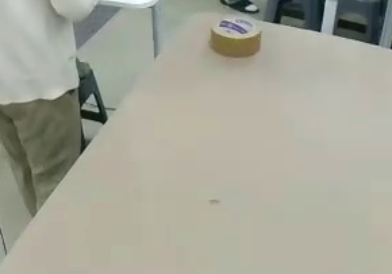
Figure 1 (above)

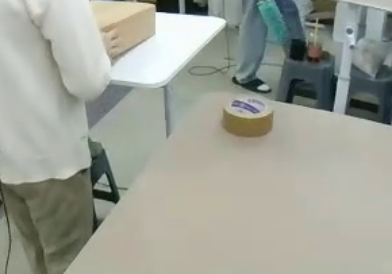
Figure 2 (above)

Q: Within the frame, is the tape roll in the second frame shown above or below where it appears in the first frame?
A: Below.
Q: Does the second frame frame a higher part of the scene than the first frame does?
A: Yes.
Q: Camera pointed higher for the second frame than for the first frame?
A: Yes.
